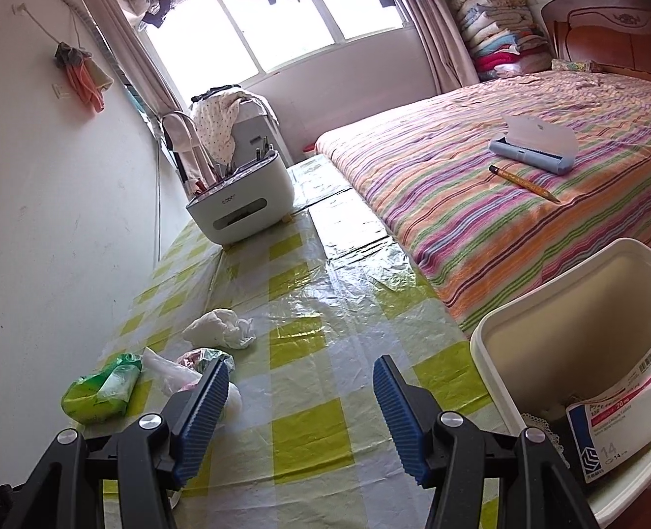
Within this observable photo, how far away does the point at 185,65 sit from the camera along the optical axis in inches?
80.85

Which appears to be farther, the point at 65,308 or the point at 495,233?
the point at 65,308

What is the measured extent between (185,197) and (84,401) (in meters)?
1.497

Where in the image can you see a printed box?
[631,408]

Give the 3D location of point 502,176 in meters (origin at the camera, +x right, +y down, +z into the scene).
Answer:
(0.247, -0.125, 0.358)

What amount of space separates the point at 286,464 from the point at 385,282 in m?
0.189

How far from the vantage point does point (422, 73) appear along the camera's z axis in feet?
7.671

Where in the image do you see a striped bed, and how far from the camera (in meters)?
(522, 197), 0.300 meters

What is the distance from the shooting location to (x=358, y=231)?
1.349 ft

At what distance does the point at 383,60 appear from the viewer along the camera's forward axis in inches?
89.68

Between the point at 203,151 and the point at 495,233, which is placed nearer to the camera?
the point at 495,233

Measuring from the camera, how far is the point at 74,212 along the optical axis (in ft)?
2.349

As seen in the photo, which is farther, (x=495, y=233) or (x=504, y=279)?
(x=495, y=233)

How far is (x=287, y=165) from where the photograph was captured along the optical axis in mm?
2140

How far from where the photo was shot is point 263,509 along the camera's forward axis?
14.4cm

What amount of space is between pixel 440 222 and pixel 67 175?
1.090 metres

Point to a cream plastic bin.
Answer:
[562,325]

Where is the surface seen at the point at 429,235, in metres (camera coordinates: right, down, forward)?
(0.126, -0.036, 0.349)

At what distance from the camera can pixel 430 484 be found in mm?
60

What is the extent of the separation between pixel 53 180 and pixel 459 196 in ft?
3.554
